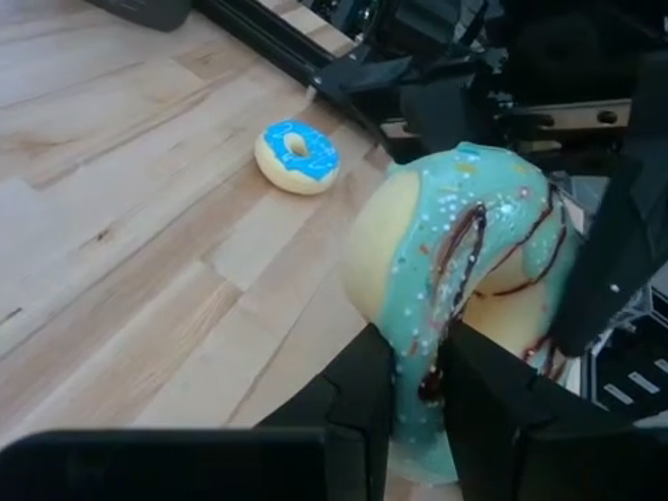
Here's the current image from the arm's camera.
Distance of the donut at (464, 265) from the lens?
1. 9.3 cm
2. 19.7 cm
1

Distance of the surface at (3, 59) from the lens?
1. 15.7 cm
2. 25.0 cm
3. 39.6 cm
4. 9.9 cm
3

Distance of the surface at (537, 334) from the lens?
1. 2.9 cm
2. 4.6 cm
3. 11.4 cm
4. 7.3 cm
3

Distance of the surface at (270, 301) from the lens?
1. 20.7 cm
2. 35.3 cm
2

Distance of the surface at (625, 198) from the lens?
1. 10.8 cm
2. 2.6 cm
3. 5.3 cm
1

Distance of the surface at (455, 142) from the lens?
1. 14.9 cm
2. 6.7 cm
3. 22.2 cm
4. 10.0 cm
1

